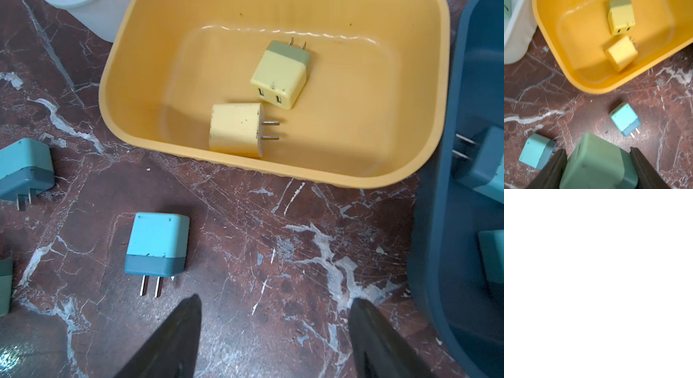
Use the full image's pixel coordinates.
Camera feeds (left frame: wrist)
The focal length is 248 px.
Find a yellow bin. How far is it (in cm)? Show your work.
Location: (111, 98)
Endpoints: (111, 49), (447, 81)
Size in pixels = sqrt((447 - 111)^2 + (81 - 49)^2) = 338 px
Real size: about 24.5 cm
Depth = focal length * real size / size in pixels = 248 * 24.5 / 338 = 18.0 cm
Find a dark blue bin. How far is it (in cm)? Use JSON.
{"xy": [437, 212], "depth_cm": 13.8}
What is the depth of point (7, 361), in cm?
21.6
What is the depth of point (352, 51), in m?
0.238
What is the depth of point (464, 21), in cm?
16.3
